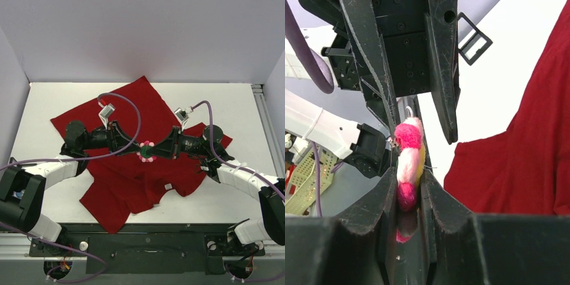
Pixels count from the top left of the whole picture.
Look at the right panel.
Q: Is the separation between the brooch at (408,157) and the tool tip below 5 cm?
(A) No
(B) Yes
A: (B)
